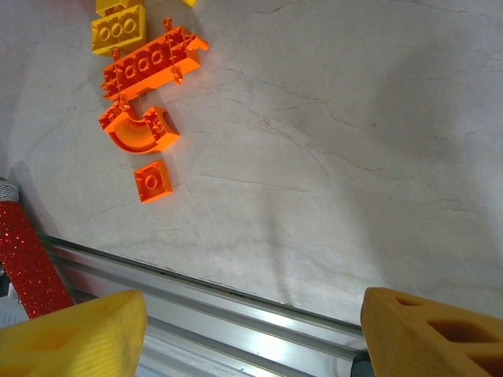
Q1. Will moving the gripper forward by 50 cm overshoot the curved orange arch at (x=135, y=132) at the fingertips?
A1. Yes

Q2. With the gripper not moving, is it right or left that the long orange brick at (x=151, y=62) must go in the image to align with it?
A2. Right

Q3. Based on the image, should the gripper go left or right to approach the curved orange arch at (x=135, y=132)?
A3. Left

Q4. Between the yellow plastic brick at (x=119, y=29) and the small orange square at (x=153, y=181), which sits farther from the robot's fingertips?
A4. The yellow plastic brick

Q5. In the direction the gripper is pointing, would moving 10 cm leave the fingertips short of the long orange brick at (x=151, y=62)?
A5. Yes

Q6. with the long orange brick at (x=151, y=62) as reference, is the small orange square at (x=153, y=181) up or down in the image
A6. Down

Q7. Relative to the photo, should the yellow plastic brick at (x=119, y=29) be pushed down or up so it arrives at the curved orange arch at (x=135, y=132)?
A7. Down

